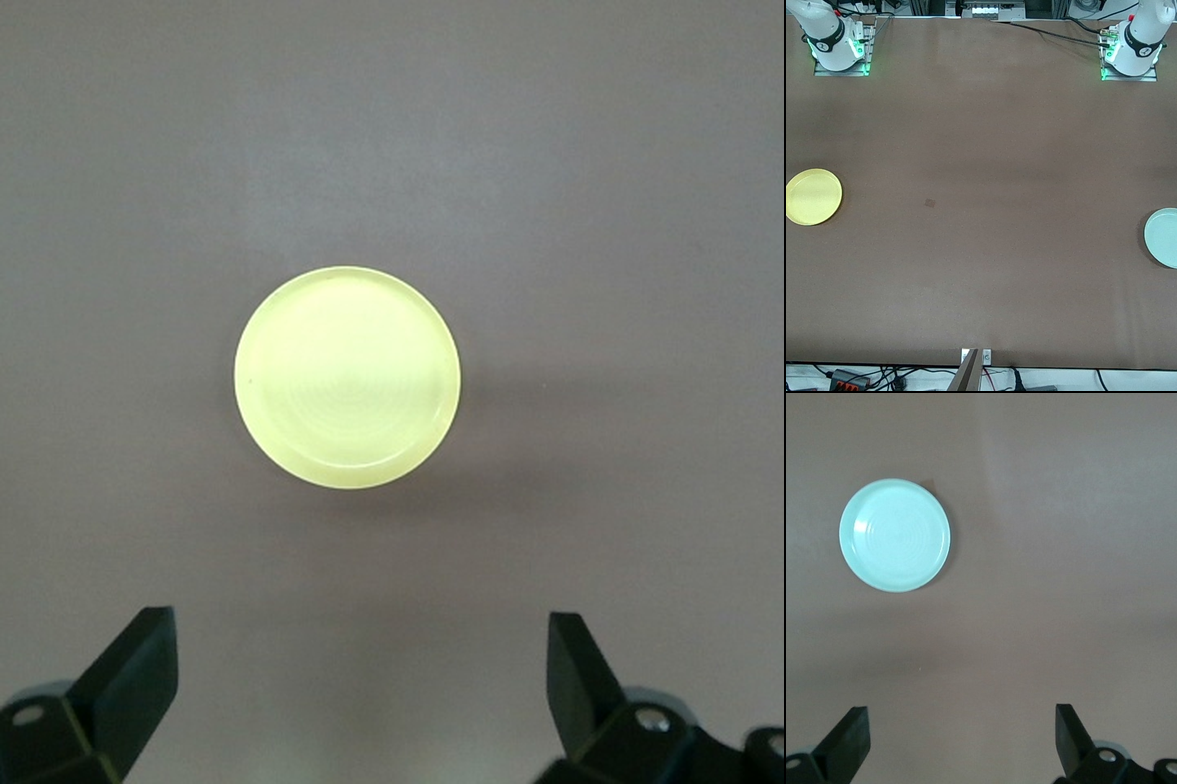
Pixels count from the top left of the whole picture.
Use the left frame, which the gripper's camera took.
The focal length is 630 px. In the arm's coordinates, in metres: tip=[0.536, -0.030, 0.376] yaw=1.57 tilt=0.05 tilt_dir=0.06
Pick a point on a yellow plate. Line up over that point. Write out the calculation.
Yellow plate: at (348, 376)
Where the gripper would land: (390, 392)
Error right in the image ≈ -0.035 m
Error up in the image ≈ 0.013 m
Image right, in the arm's axes = (cos(yaw), sin(yaw)) = (cos(1.57), sin(1.57)) = (0.001, 1.000)
Image up, in the arm's axes = (-sin(yaw), cos(yaw)) = (-1.000, 0.001)
Move = error right × image right + error up × image up = -0.035 × (0.001, 1.000) + 0.013 × (-1.000, 0.001) = (-0.013, -0.035) m
Goal = tip + move = (0.536, -0.030) + (-0.013, -0.035) = (0.523, -0.065) m
Distance to move = √((-0.013)² + (-0.035)²) = 0.037 m
Lined up before moving (within 0.02 m)? 0.037 ≥ 0.02, so no
